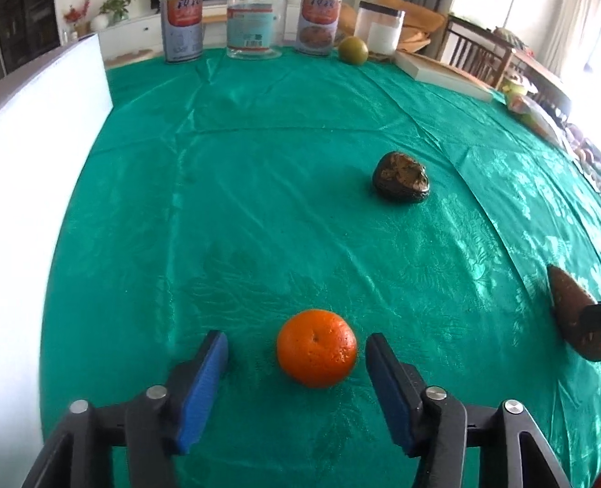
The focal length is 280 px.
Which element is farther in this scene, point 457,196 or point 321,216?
point 457,196

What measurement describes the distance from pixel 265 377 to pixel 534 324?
187 millimetres

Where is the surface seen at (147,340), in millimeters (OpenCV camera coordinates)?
(-73, 45, 115)

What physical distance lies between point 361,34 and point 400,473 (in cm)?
57.4

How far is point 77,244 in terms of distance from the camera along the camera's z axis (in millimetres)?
139

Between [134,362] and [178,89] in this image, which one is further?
[178,89]

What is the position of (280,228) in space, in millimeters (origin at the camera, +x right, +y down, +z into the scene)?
(-11, -9, 164)

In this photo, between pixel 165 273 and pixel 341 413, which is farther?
pixel 165 273

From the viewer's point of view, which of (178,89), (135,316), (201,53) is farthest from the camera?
(201,53)

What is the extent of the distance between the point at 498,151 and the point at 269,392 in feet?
1.24

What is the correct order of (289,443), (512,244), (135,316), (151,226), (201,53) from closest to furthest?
(289,443) → (135,316) → (151,226) → (512,244) → (201,53)

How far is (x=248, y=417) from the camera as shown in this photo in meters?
0.10

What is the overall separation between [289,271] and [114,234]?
111 mm

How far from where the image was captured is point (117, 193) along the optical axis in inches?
6.55

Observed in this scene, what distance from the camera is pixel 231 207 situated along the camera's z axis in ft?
0.55

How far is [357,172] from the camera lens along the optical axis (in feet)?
0.67

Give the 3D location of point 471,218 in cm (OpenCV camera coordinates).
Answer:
(13.8, -2.3, 19.7)

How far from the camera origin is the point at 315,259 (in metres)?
0.15

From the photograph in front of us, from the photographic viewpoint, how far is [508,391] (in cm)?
11.5

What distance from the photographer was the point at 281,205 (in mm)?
174

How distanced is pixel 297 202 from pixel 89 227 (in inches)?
5.52

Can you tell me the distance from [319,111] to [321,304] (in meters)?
0.20

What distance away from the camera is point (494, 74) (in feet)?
4.49
